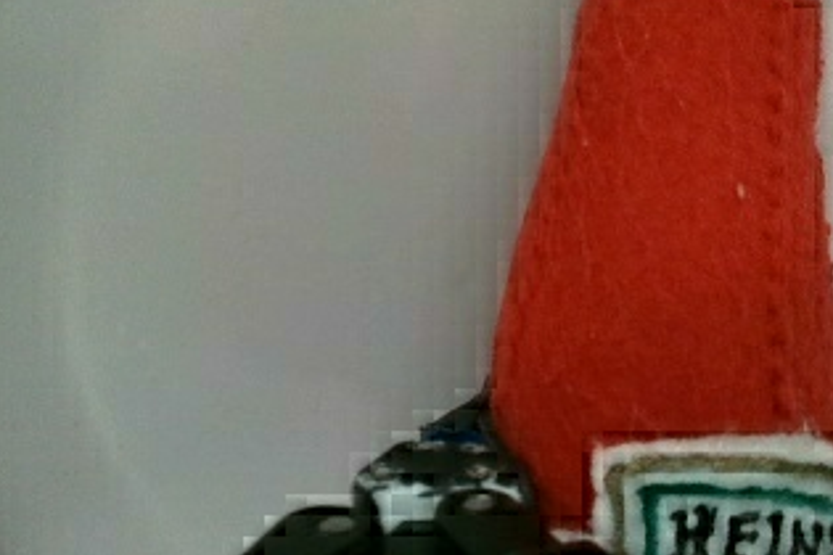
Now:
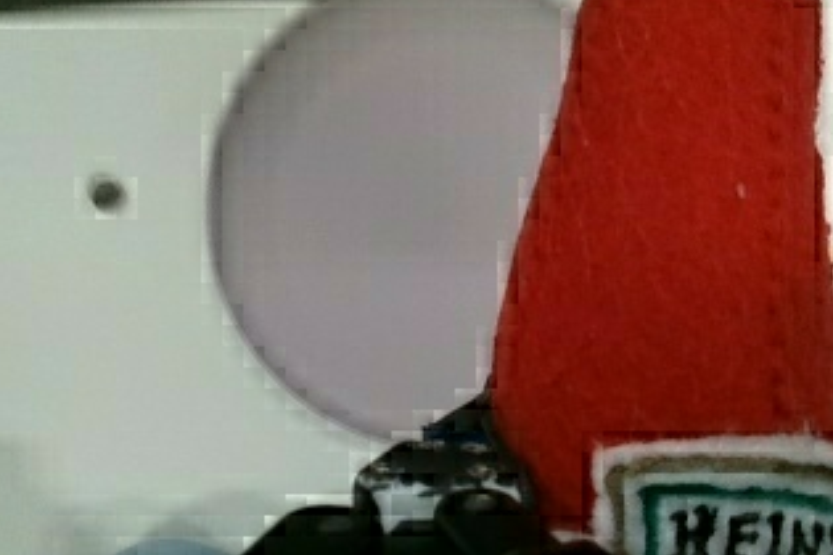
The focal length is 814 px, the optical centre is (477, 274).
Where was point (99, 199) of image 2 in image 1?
out of view
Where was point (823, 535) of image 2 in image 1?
on the gripper
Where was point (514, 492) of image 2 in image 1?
on the gripper
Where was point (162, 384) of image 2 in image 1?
out of view
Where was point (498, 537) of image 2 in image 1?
on the gripper
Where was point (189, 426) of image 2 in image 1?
out of view
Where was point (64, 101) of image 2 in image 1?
out of view
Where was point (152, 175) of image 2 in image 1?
out of view
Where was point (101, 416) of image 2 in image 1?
out of view
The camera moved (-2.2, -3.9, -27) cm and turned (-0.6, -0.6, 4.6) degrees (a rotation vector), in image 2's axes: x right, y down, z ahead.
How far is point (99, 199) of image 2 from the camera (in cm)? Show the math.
Same point in image 1: out of view, so can't triangulate
Depth by eye ≈ 42.8 cm
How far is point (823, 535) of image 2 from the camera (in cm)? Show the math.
Same point in image 1: it moves with the camera, so can't triangulate
Depth by eye ≈ 12.6 cm
